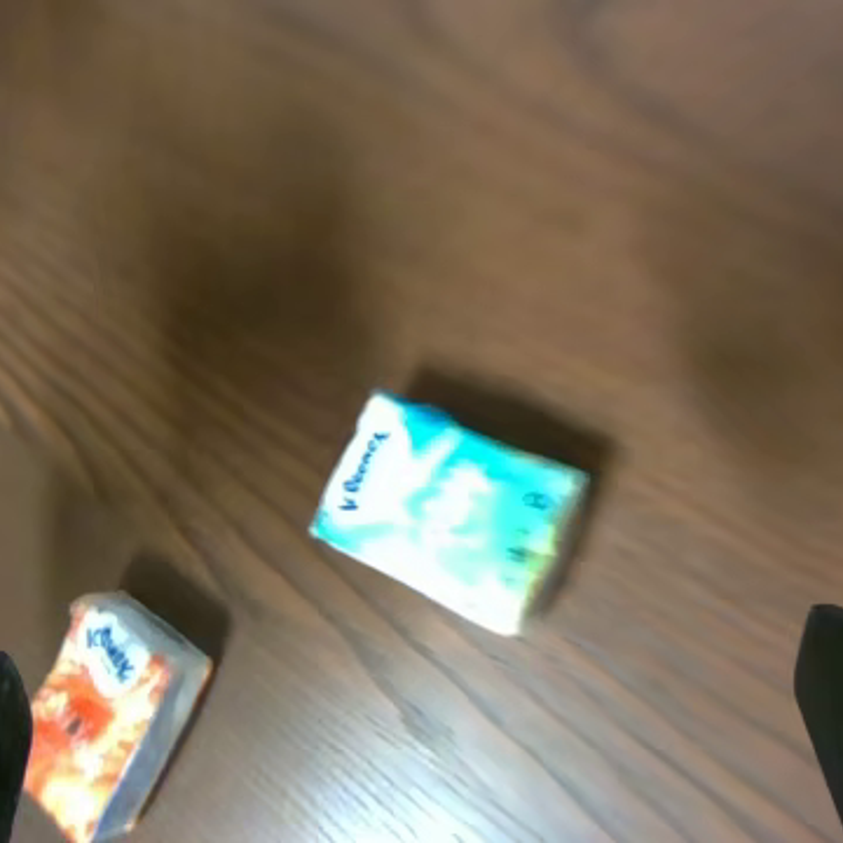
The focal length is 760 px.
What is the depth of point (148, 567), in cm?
30.2
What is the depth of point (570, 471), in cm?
22.1
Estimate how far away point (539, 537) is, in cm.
21.6
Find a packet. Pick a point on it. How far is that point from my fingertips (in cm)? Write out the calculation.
Where the fingertips would meet: at (385, 697), depth: about 9.5 cm
Packet: at (448, 506), depth: about 22.4 cm
Forward = object depth - fingertip depth = 22.4 - 9.5 = 12.9 cm
Right of the fingertips: about 1.8 cm
Down from the fingertips: about -0.9 cm
Distance = sqrt(forward^2 + right^2 + down^2) = sqrt(12.9^2 + 1.8^2 + (-0.9)^2) = 13.1 cm
